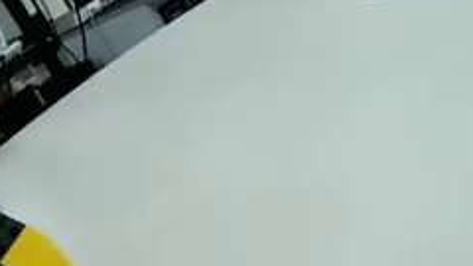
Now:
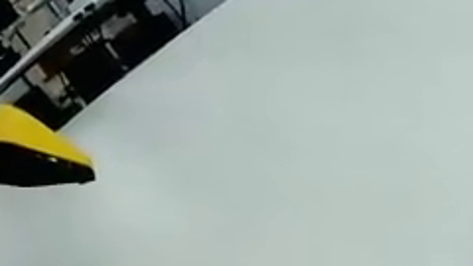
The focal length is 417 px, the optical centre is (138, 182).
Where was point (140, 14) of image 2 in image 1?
[52, 64]
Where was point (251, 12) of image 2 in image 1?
[143, 62]
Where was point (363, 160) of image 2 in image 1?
[180, 187]
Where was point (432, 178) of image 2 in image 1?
[228, 197]
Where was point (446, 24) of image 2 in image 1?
[291, 66]
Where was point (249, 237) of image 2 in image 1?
[83, 251]
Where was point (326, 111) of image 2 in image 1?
[167, 149]
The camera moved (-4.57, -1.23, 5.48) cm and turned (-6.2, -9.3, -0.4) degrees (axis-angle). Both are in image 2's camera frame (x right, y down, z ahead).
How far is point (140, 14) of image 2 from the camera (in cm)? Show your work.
In image 1: (52, 64)
Lens distortion: too large to triangulate
Estimated depth ≈ 80.5 cm
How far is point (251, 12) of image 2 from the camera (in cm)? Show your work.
In image 1: (143, 62)
Lens distortion: too large to triangulate
Estimated depth ≈ 50.1 cm
